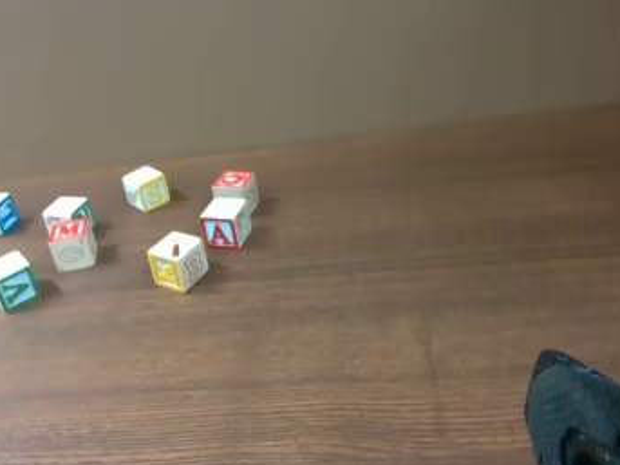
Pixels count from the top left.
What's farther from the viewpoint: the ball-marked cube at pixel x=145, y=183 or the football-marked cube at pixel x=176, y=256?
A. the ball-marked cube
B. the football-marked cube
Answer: A.
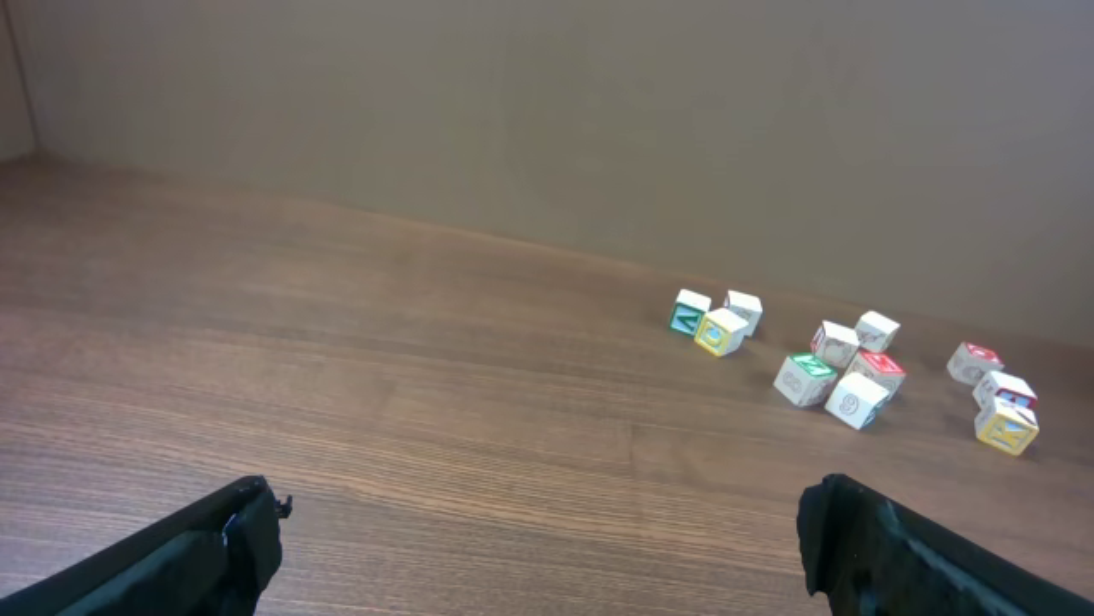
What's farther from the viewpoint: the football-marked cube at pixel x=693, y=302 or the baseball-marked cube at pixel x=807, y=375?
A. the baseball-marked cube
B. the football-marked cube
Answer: B.
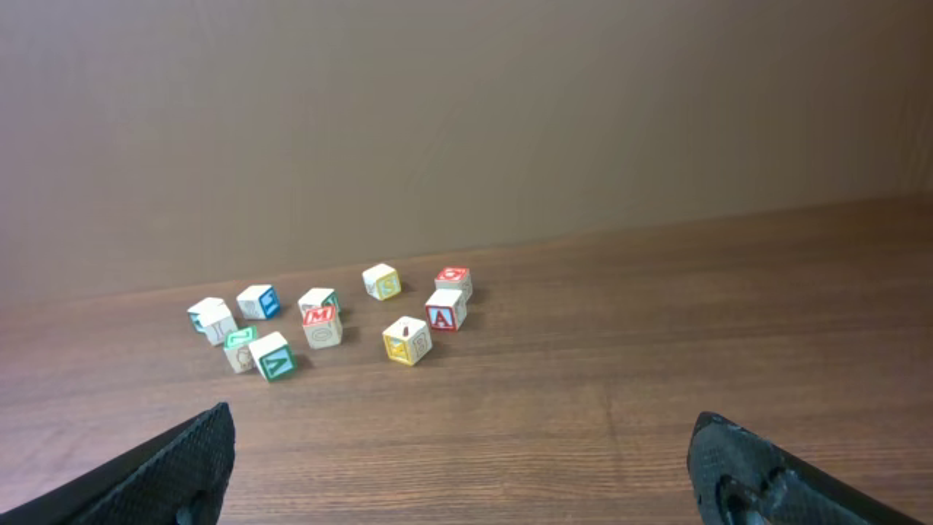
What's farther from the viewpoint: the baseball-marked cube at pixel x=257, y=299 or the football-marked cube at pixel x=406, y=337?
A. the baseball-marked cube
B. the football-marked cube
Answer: A.
